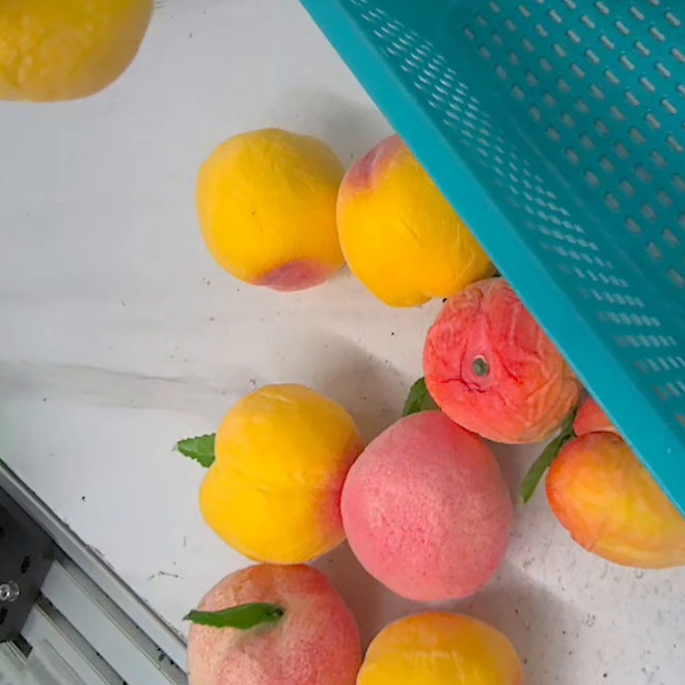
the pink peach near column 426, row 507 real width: 72 millimetres
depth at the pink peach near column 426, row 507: 280 millimetres
